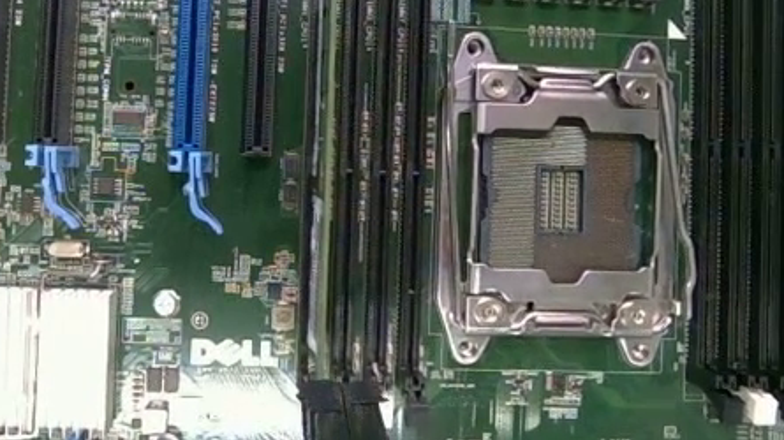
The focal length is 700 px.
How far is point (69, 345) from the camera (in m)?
0.203
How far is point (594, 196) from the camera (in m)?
0.219
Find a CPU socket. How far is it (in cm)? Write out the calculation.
Location: (573, 247)
Endpoints: (564, 334), (567, 68)
Size in the image = √((567 - 564)² + (334 - 68)²) = 266 px
Real size ≈ 8.3 cm
Depth = focal length · real size / size in the image = 700 · 8.3 / 266 = 21.8 cm
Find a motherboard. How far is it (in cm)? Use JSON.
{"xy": [340, 50], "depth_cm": 21.8}
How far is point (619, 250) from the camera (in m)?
0.219
